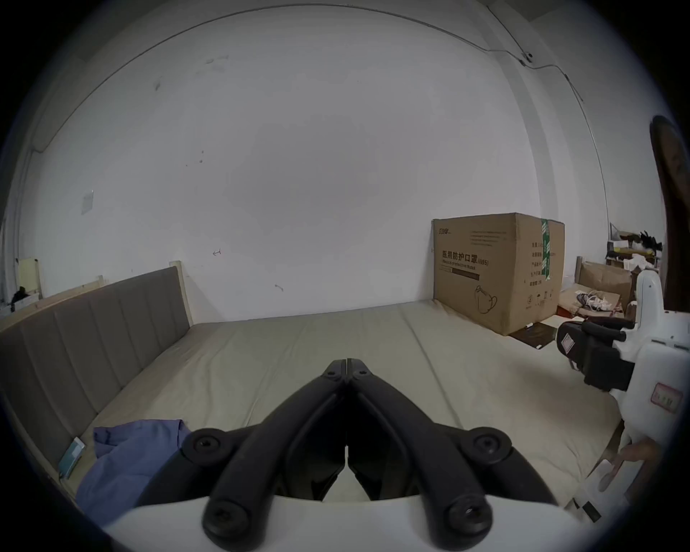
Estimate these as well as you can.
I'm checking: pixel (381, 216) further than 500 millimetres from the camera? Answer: yes
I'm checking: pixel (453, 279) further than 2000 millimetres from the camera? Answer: no
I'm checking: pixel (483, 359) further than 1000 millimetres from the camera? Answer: no
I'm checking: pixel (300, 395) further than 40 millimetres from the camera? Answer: yes
